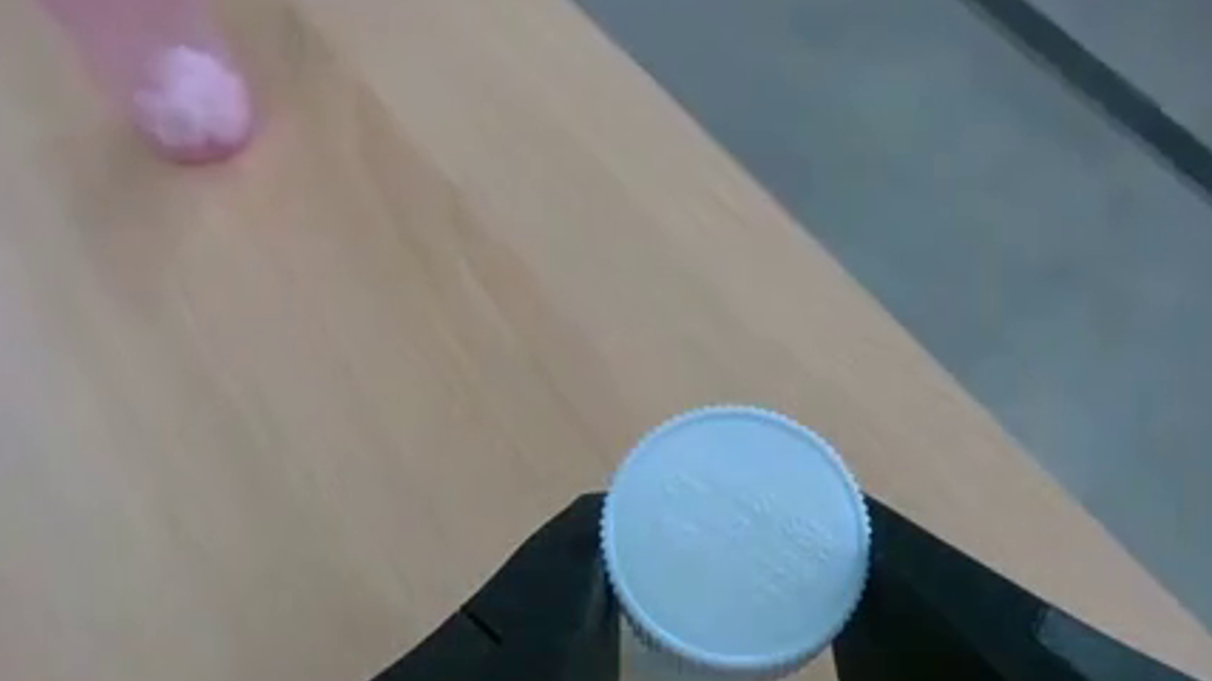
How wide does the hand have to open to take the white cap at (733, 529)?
26 mm
